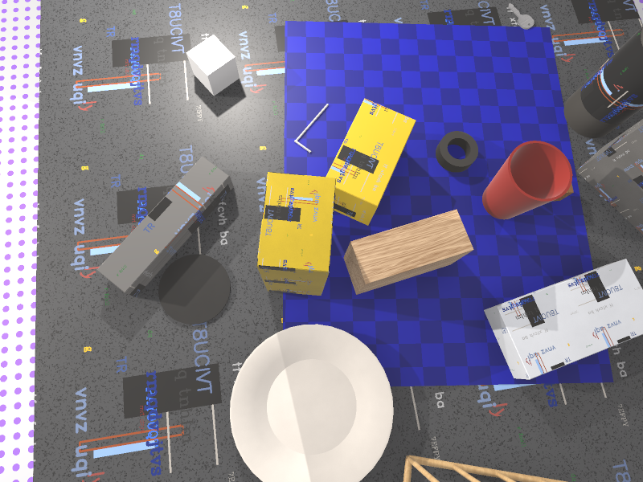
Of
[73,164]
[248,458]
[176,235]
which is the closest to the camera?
[248,458]

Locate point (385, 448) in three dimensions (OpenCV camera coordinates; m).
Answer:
(0.074, 0.241, 0.511)

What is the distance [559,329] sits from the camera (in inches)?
20.36

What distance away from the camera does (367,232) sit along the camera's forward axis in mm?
579

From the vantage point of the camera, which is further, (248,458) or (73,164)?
(73,164)

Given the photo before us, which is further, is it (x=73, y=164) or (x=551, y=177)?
(x=73, y=164)

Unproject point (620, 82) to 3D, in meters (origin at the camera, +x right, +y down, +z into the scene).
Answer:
(0.364, -0.194, 0.537)

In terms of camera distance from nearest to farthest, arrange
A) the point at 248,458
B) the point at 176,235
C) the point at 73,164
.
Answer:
the point at 248,458, the point at 176,235, the point at 73,164

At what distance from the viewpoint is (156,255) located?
1.705ft

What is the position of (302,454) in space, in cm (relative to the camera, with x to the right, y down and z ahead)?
(-2.2, 24.3, 50.1)

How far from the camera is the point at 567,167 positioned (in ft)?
1.668

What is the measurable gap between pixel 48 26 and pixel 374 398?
0.685 metres

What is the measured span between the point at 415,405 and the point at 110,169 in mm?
492

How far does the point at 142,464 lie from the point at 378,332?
30.9 centimetres

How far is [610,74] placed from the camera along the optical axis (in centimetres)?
54.7

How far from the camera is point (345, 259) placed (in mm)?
558

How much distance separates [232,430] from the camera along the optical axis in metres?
0.488

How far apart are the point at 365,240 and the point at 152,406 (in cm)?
31.2

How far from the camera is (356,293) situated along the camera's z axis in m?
0.552

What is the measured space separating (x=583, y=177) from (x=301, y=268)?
453mm

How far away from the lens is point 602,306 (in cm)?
52.7

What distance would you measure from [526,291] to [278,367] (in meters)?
0.331

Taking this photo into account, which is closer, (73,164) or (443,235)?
(443,235)
